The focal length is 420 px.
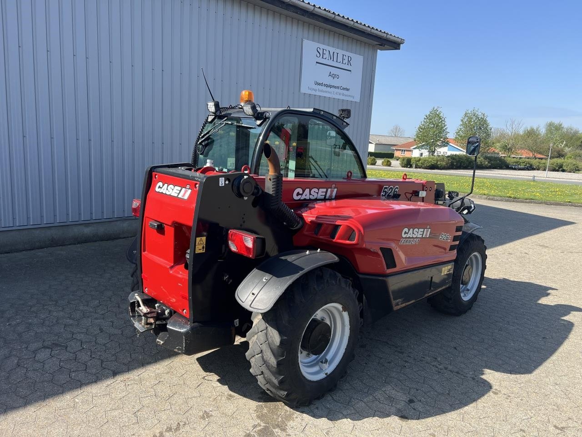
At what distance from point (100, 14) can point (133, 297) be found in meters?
5.22

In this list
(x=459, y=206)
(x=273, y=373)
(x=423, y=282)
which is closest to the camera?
(x=273, y=373)

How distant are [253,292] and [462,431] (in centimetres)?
171

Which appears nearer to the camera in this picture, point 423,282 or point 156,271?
point 156,271

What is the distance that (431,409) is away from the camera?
120 inches

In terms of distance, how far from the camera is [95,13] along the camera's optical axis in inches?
256

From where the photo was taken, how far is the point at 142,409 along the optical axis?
290cm

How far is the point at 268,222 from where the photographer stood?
319cm

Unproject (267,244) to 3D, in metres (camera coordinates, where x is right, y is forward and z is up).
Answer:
(-0.18, 3.23, -0.20)

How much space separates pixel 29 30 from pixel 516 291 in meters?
7.82

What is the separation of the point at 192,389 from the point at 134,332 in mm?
1145

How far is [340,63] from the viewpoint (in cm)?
1019

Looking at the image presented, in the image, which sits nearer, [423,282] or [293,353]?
[293,353]

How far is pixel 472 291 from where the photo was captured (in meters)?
5.08

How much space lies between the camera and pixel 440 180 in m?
24.2

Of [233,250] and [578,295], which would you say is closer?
[233,250]

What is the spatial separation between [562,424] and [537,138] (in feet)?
258

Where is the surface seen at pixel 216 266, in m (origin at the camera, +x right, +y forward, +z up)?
(-0.53, 2.99, -0.34)

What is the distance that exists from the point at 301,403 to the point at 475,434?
1.19 meters

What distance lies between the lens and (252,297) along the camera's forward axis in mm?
2762

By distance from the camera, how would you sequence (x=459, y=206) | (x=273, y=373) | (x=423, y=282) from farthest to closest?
(x=459, y=206), (x=423, y=282), (x=273, y=373)

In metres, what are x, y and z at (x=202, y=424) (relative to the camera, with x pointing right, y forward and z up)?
(-0.59, 2.79, -1.37)

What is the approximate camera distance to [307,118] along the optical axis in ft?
12.7
